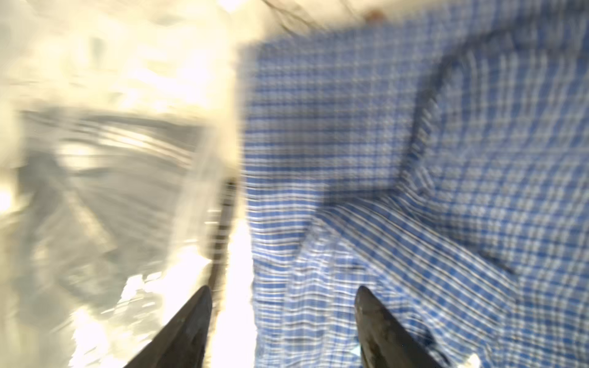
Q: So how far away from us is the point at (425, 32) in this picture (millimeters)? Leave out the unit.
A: 104
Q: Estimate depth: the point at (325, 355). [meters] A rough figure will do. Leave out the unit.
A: 0.14
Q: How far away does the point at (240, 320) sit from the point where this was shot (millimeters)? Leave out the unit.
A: 184
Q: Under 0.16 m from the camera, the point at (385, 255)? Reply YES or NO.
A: YES
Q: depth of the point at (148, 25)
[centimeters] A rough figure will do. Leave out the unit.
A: 17
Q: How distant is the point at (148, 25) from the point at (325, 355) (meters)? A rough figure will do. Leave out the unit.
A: 0.27
